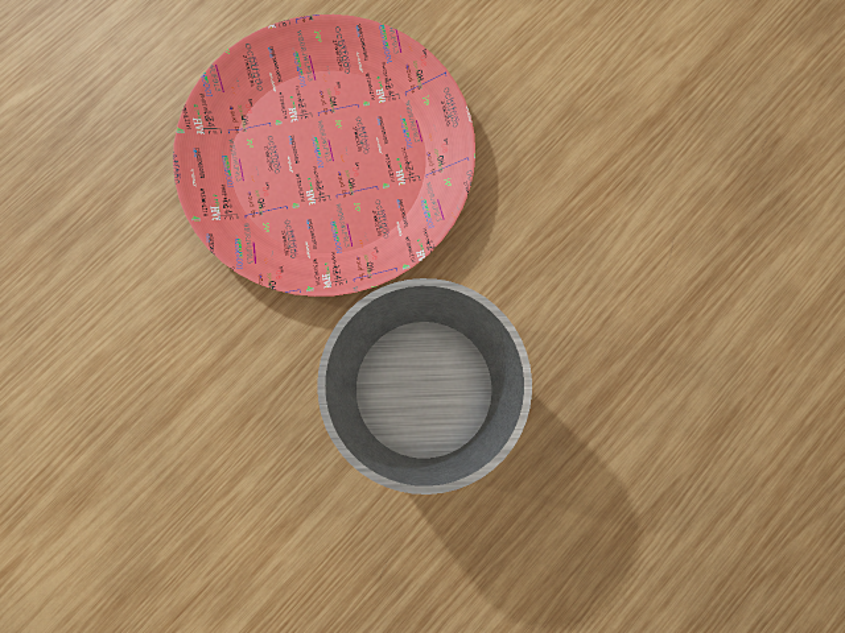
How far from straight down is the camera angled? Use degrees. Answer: 10 degrees
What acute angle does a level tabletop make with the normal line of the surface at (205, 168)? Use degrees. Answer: 65 degrees
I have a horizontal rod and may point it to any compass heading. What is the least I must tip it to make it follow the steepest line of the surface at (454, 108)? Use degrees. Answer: 28 degrees
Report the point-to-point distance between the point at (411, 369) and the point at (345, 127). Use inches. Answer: 6 inches
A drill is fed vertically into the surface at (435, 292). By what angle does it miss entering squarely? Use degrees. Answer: 87 degrees
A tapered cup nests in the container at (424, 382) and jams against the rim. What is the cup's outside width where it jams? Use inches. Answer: 3 inches
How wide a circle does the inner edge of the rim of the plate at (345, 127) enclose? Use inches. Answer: 7 inches
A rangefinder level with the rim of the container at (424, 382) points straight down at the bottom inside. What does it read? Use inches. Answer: 3 inches
